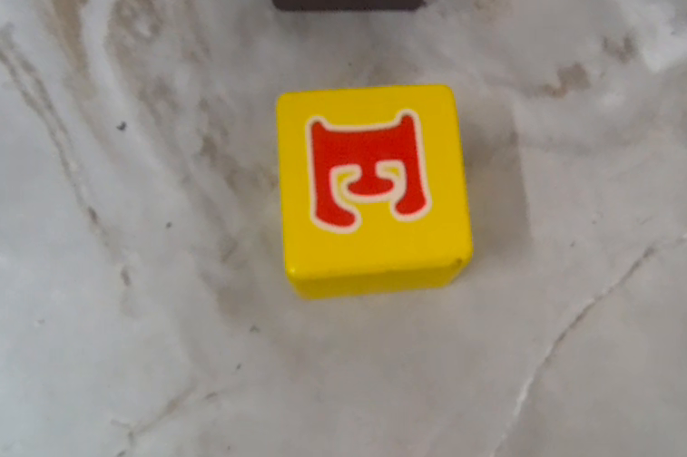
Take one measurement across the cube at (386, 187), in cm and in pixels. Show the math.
Real span ≈ 2.8 cm
Edge pixels: (280, 197), (464, 181)
Span in the image = √((464 − 280)² + (197 − 181)²) = 185 px
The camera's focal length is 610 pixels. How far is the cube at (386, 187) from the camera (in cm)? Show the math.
Distance = focal length × real span ÷ span in the image = 610 × 2.8 ÷ 185 = 9.2 cm
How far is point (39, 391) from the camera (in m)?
0.099
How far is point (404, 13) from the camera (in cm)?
12.3
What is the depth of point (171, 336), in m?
0.104
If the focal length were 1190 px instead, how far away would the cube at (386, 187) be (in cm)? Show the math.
Distance = focal length × real span ÷ span in the image = 1190 × 2.8 ÷ 185 = 18.0 cm
